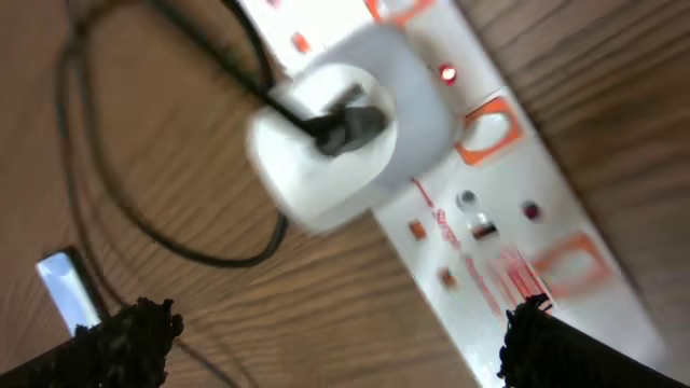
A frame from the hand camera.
How far away from the viewer does the small red light sit (inches)? No need to be exact.
5 inches
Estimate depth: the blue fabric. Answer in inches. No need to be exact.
not in frame
Give a pixel on a white adapter, and its distance along the optical axis in inches.
x=313, y=178, 4 inches
Please verify whether the lens is less than 2 inches from the socket strip at x=507, y=233. Reply YES or NO.
NO
